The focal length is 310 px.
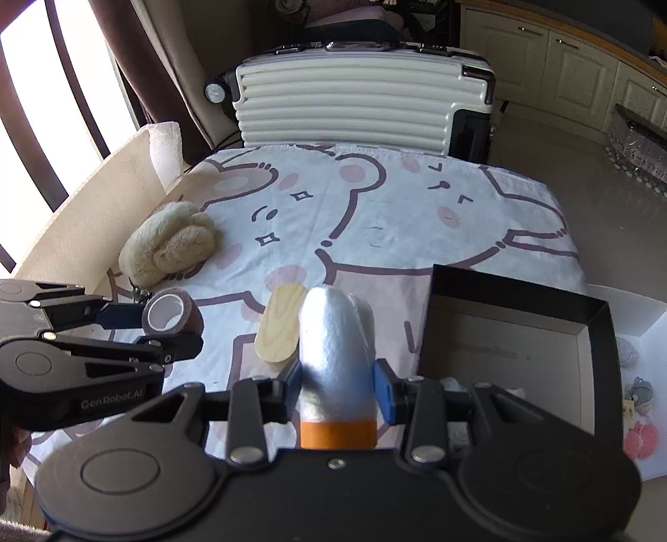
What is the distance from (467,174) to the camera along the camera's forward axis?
466 mm

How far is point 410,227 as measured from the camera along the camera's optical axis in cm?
40.6

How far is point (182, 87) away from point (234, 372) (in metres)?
0.551

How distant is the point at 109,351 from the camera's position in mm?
118

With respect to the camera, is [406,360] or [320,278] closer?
[406,360]

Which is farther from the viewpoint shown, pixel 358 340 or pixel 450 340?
pixel 450 340

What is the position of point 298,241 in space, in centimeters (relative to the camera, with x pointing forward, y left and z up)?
(40.5, 5.5, 6.3)

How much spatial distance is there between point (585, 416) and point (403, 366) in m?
0.208

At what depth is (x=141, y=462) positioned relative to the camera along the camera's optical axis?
4.5cm

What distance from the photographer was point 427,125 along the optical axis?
0.472 meters

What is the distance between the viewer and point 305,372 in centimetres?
14.0

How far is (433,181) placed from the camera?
1.525 ft

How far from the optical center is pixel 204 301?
14.18 inches

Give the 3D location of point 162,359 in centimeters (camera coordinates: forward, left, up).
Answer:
(15.3, 10.1, -4.0)

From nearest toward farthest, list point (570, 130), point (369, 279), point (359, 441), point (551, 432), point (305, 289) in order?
point (551, 432), point (359, 441), point (305, 289), point (369, 279), point (570, 130)

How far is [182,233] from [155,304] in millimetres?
214

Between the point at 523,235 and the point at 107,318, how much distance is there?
1.577ft

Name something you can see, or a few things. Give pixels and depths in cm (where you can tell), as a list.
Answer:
- cream cushion (79, 221): 34.8 cm
- white ribbed suitcase (359, 104): 47.4 cm
- black open box (600, 333): 23.3 cm
- bear-print cloth (375, 217): 42.2 cm
- white tray (640, 371)
- wooden oval block (279, 329): 30.2 cm
